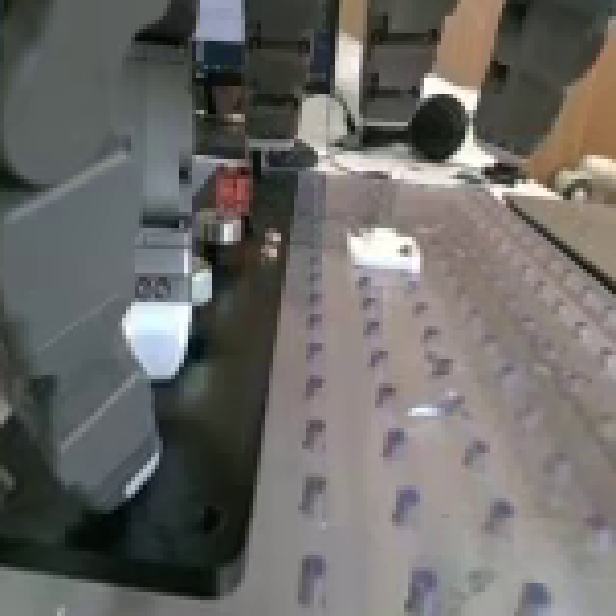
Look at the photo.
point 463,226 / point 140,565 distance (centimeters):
33.8
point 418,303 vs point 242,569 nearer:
point 242,569
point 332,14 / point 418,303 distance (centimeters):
91.7
